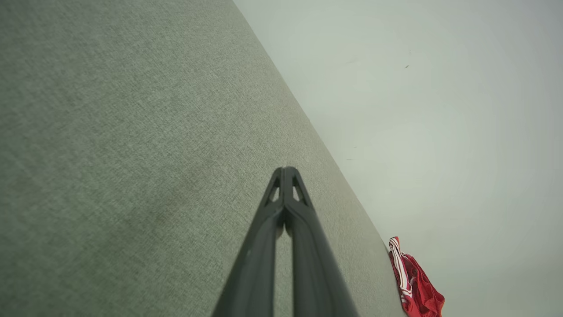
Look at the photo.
From where the picture was taken, the garment seen at <415, 286> is about 490 millimetres away.
The photo places the surface at <183, 250> at a depth of 124 millimetres.
Measured from the camera, the surface at <498, 110> is 487 millimetres away.
The straight-line distance between the surface at <348, 167> and the garment seen at <415, 286> is 333 millimetres.
When the surface at <393, 27> and the surface at <348, 167> are compared by distance to the camera, the closer is the surface at <393, 27>.
Between the surface at <54, 266> and the surface at <206, 288>, the one more in the foreground is the surface at <54, 266>.
The segment joining the surface at <394, 107> and the surface at <393, 27> has a length of 180 millimetres.
From the lens, the surface at <394, 107> is about 528 millimetres away.
